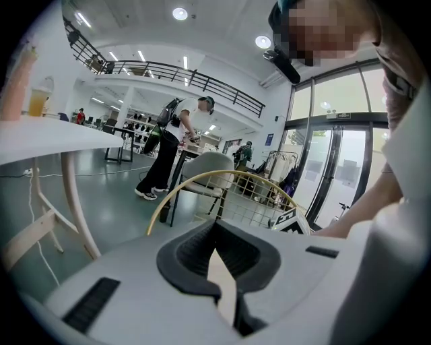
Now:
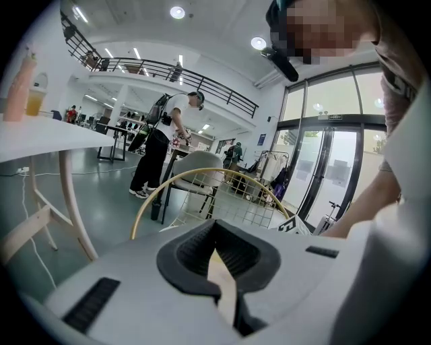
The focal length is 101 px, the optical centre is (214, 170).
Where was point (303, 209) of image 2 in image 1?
[312, 211]
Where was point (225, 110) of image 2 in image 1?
[232, 111]
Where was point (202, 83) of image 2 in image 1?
[208, 84]
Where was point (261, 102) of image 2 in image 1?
[268, 101]
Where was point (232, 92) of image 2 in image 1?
[238, 92]
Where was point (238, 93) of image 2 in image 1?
[244, 93]
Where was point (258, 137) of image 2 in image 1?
[265, 137]
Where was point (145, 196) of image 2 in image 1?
[154, 198]
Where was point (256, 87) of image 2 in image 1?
[262, 86]
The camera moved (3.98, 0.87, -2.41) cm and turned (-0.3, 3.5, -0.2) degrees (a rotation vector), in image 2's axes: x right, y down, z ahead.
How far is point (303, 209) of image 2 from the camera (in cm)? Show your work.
Match in image 1: (312, 211)
Lens distortion: too large to triangulate
Estimated depth ~ 188.6 cm
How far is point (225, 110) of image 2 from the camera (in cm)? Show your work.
Match in image 1: (232, 111)
Lens distortion: too large to triangulate
Estimated depth ~ 361.2 cm
